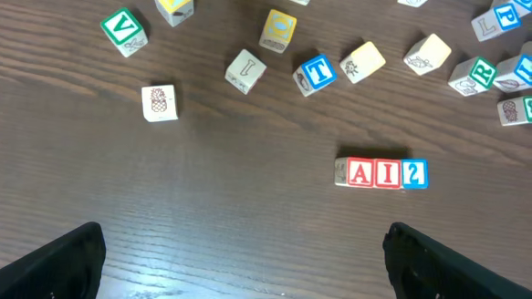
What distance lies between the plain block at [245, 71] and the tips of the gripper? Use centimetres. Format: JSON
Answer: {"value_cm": 22}
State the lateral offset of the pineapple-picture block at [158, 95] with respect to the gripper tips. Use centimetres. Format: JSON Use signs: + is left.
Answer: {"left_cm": 8}
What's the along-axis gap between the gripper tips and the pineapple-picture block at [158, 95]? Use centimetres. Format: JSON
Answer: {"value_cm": 20}
